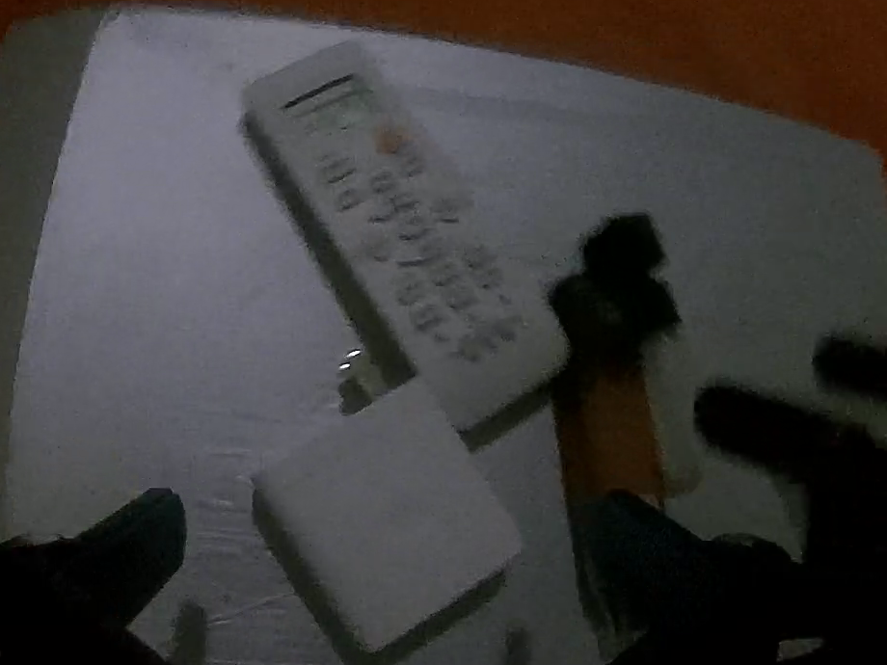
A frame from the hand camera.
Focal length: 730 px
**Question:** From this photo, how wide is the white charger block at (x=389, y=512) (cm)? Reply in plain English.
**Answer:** To fit around the white charger block at (x=389, y=512), the fingers should spread 5.4 centimeters.

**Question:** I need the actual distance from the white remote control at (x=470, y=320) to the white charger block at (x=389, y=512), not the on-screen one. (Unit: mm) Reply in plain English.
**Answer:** The white remote control at (x=470, y=320) and the white charger block at (x=389, y=512) sit about 61 millimeters from each other.

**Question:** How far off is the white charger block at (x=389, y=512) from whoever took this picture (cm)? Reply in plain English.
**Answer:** The white charger block at (x=389, y=512) lies at roughly 19.0 centimeters from the camera.

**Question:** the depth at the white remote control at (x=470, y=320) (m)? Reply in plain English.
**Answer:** The distance from the camera to the white remote control at (x=470, y=320) is 0.213 meters.

